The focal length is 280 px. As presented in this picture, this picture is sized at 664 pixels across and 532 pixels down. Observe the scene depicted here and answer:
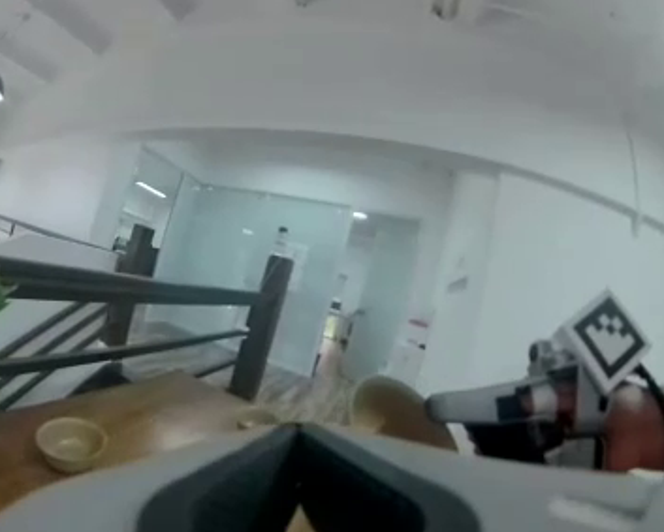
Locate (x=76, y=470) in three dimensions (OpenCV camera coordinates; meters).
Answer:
(-0.389, 0.324, 0.270)

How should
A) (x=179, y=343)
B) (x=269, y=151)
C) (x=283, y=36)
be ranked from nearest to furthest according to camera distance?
(x=179, y=343) < (x=283, y=36) < (x=269, y=151)

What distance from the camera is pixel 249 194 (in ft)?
13.594

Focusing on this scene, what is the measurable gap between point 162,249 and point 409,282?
3610 millimetres

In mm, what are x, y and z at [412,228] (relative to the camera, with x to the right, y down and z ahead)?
(1163, -541, 4067)

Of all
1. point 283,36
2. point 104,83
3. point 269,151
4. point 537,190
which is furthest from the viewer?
point 269,151

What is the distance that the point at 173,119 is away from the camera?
211.1 cm

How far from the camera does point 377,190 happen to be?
380.2 cm

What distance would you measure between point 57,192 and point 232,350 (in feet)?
11.017

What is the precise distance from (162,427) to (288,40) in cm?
277.2

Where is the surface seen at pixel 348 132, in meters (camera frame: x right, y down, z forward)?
(0.127, -0.890, 1.818)

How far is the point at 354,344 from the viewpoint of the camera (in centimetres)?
407.1

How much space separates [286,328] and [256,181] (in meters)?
2.224

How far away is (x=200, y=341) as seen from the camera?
1113 mm

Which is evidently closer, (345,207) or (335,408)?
(335,408)

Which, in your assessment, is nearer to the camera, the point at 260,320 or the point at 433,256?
the point at 260,320

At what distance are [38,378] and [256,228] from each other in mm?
3227

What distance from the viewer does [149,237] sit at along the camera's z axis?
7.224 feet

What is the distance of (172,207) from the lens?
3817mm

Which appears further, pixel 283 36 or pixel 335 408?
pixel 335 408

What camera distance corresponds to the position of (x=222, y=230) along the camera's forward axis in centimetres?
413.3

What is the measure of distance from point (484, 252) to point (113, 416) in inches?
77.89

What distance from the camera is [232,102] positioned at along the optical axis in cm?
202.3
